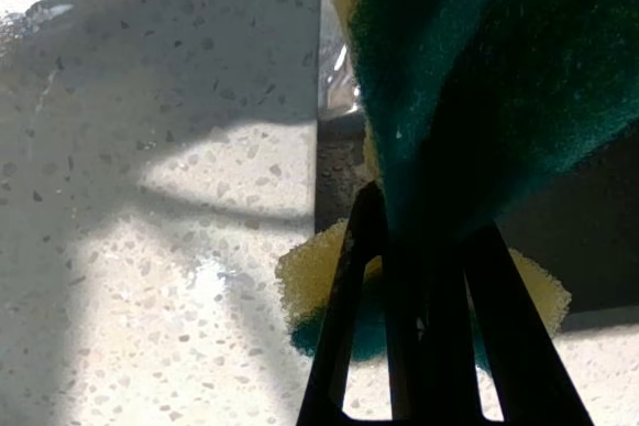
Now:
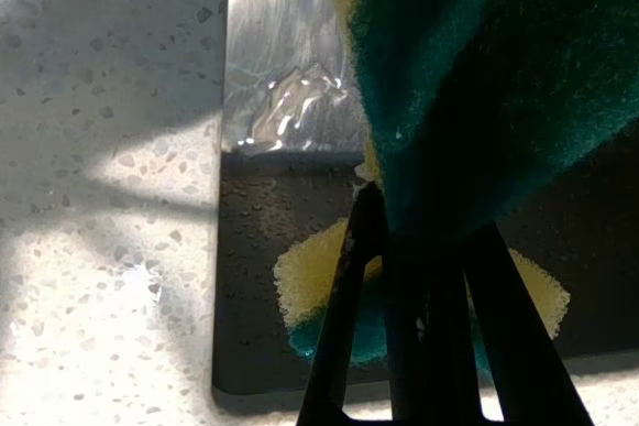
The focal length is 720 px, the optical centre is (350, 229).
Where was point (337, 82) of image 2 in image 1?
hidden
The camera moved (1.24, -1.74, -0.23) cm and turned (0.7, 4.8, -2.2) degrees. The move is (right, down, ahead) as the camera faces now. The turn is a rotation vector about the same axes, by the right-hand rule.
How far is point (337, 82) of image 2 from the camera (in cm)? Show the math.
Match in image 1: hidden, so can't triangulate
Depth ≈ 44.1 cm
